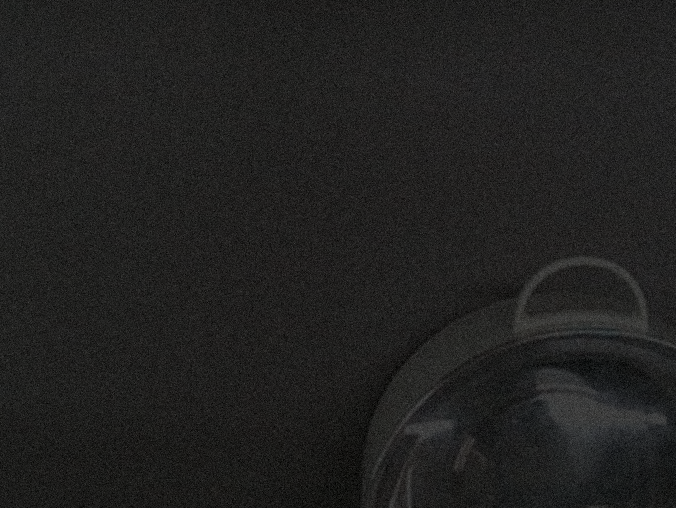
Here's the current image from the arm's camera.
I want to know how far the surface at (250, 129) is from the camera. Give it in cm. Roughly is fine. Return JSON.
{"answer_cm": 60}
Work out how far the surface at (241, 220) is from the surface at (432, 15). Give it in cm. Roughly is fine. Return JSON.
{"answer_cm": 18}
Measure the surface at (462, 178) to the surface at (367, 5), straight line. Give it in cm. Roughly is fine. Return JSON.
{"answer_cm": 12}
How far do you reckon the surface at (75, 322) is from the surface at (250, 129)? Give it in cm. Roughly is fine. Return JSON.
{"answer_cm": 18}
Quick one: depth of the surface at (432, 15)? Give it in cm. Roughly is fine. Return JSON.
{"answer_cm": 58}
